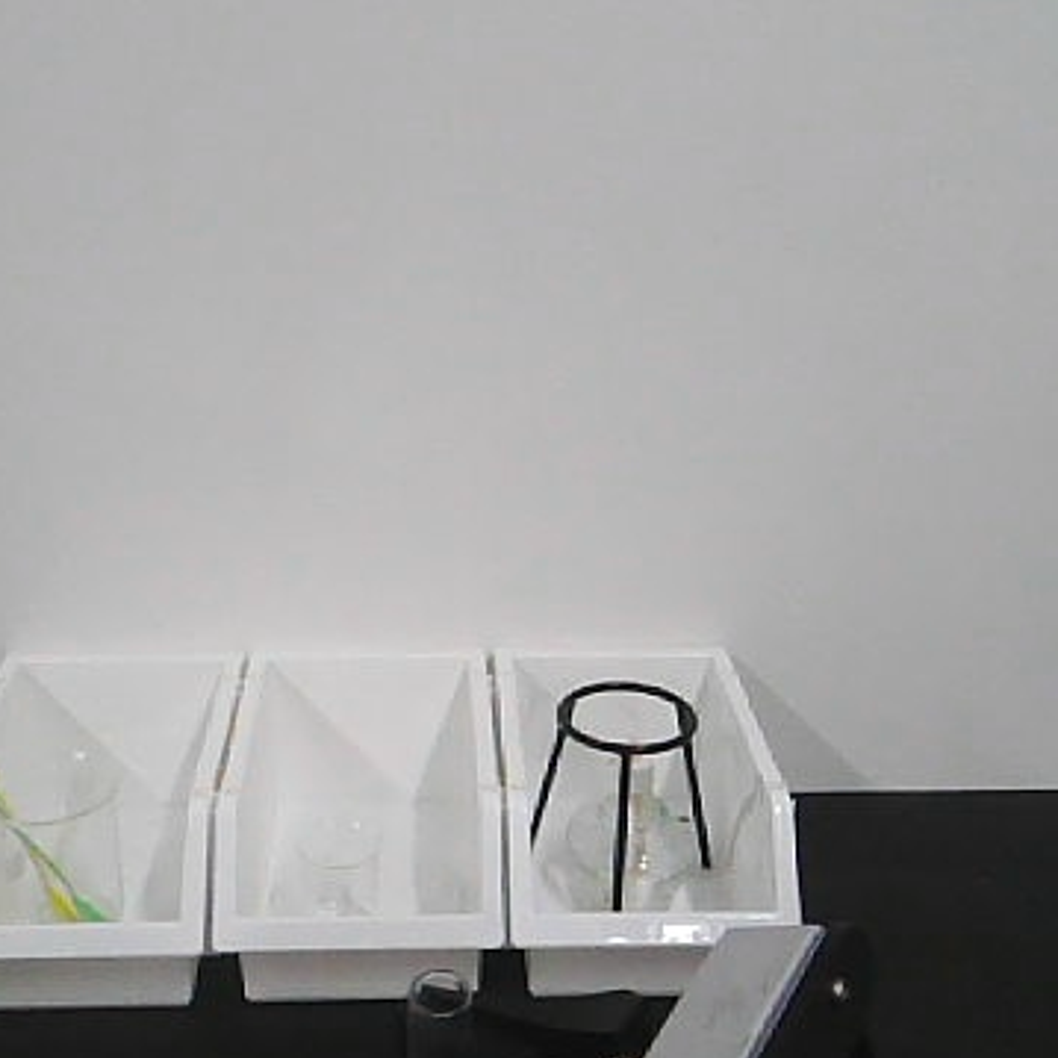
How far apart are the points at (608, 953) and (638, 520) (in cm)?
28.4
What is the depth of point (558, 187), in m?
0.834
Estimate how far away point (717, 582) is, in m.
0.935
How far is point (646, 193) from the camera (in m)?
0.836
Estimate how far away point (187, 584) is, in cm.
92.7
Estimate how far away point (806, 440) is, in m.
0.897
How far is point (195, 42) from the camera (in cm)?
79.8
